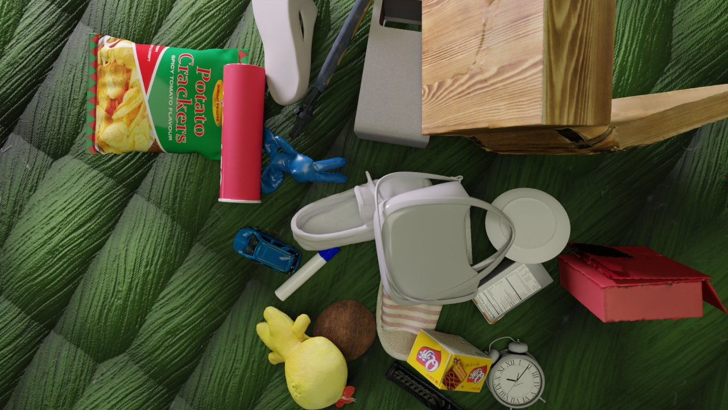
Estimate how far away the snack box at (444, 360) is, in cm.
83.9
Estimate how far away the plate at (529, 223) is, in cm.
85.3
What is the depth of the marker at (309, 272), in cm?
90.2
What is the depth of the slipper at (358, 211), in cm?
86.4
